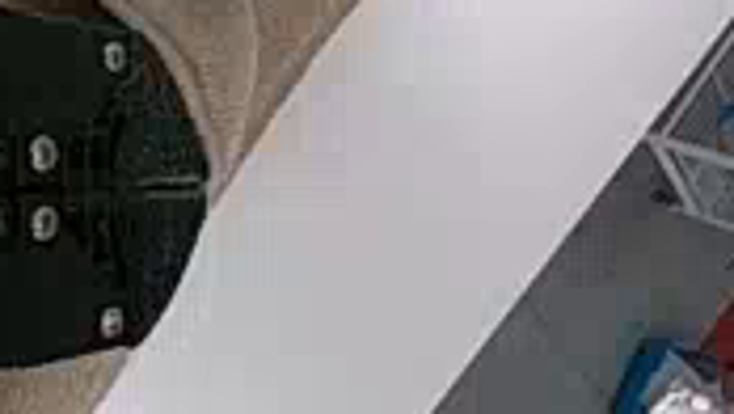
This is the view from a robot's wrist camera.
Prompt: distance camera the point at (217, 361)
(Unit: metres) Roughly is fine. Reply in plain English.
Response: The estimated depth of the point at (217, 361) from the camera is 0.39 metres.

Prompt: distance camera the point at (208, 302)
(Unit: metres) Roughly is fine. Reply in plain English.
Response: The estimated depth of the point at (208, 302) from the camera is 0.38 metres.

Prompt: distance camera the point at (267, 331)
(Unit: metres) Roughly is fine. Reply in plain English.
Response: The estimated depth of the point at (267, 331) from the camera is 0.40 metres.

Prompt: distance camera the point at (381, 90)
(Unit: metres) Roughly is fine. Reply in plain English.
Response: The estimated depth of the point at (381, 90) from the camera is 0.39 metres.

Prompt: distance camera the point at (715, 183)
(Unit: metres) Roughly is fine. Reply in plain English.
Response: The estimated depth of the point at (715, 183) from the camera is 1.83 metres.

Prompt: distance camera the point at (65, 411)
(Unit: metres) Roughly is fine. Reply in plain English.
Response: The estimated depth of the point at (65, 411) from the camera is 0.33 metres.

